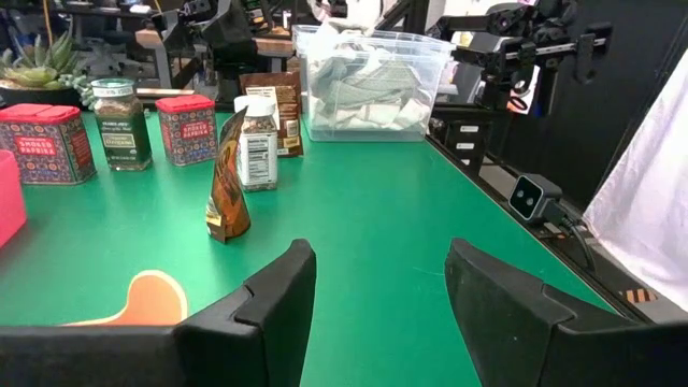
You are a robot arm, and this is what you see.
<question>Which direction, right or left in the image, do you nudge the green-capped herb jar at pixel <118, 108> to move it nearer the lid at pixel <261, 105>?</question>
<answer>right</answer>
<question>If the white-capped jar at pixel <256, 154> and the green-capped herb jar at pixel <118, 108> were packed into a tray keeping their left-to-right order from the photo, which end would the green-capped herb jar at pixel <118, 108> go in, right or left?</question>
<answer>left</answer>
